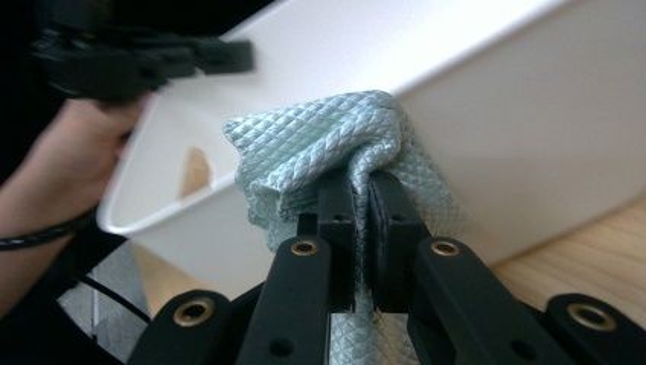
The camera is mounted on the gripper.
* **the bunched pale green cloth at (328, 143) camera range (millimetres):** 93
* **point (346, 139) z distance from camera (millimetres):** 92
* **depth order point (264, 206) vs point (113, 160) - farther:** point (113, 160)
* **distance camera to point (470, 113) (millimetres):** 124
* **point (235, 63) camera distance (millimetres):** 246
